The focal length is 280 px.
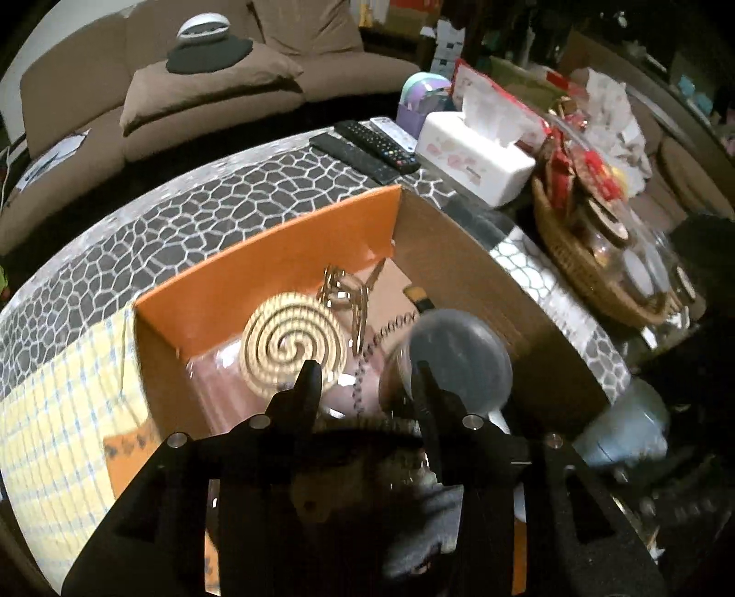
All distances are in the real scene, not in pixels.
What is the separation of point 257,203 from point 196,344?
0.203 m

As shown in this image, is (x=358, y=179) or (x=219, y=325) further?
(x=358, y=179)

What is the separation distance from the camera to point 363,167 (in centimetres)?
38.6

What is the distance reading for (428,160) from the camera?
39.6 cm

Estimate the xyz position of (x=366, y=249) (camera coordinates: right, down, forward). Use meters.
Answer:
(0.001, -0.045, 0.264)

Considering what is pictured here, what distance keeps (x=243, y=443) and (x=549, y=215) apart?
39.6 cm

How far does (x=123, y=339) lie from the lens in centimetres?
20.4

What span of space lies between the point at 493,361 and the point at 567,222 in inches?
12.31

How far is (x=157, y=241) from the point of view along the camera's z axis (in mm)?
276

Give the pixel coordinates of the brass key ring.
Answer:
(340,292)

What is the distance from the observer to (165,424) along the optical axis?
11.5 cm

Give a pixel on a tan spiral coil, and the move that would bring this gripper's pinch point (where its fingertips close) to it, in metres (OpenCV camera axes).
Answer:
(294, 342), offset (-0.055, 0.001, 0.086)

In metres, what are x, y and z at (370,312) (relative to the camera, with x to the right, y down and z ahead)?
(0.005, 0.014, 0.260)

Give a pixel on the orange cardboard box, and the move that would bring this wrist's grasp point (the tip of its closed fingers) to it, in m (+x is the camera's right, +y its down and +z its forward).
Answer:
(276, 248), offset (-0.063, -0.069, 0.063)

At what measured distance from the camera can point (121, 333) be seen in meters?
0.207

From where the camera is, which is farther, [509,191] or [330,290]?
[509,191]

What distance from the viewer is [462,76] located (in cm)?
34.4

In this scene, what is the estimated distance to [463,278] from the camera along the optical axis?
23.0 centimetres

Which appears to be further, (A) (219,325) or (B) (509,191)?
(B) (509,191)

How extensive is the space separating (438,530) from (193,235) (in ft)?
1.224
